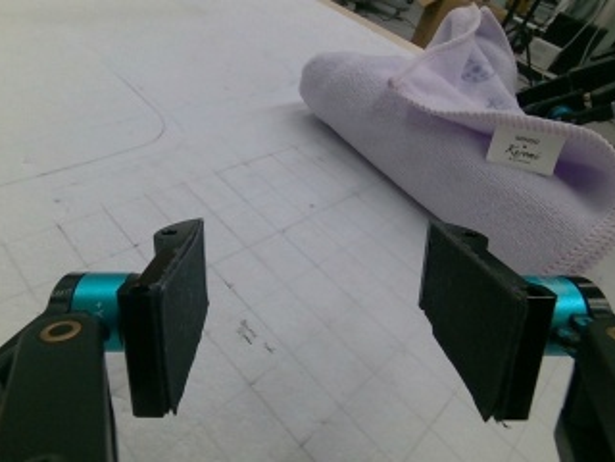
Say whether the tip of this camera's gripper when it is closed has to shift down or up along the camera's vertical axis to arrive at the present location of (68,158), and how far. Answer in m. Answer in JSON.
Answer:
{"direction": "up", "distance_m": 0.041}

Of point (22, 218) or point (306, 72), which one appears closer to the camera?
point (22, 218)

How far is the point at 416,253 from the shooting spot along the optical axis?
209 millimetres

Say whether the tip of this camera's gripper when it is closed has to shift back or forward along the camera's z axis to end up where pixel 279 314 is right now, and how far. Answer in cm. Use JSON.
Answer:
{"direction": "forward", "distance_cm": 4.4}

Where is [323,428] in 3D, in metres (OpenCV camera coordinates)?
(0.005, 0.062, 0.132)

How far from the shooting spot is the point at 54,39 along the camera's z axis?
0.261m

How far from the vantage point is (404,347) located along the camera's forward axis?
16.5 centimetres

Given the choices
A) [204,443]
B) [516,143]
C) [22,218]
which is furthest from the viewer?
[516,143]

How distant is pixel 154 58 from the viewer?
0.924 feet

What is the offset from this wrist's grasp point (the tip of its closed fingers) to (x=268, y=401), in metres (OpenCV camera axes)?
(-0.013, 0.047, 0.019)

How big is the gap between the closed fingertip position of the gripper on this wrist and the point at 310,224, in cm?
8.8

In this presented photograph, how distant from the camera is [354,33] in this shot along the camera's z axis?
0.456 metres

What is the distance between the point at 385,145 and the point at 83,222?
0.163 m

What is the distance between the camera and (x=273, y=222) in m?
0.195

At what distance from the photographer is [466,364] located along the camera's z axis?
0.086 m

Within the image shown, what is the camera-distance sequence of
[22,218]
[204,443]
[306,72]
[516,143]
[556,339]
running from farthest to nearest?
1. [306,72]
2. [516,143]
3. [22,218]
4. [204,443]
5. [556,339]

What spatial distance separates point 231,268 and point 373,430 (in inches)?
3.07

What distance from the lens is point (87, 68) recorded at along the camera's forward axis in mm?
246

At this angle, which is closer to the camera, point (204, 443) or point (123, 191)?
point (204, 443)

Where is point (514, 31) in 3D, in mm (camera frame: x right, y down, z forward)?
(1269, -1228, 2663)

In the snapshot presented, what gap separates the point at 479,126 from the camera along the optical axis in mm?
208

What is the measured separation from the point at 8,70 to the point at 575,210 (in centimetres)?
30.2

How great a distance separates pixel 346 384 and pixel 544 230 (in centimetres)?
12.1

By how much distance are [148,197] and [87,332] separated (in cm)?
12.9

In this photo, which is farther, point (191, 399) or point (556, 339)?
point (191, 399)

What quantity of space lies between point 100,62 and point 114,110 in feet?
0.194

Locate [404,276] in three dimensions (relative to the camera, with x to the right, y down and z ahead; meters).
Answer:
(0.044, 0.021, 0.195)
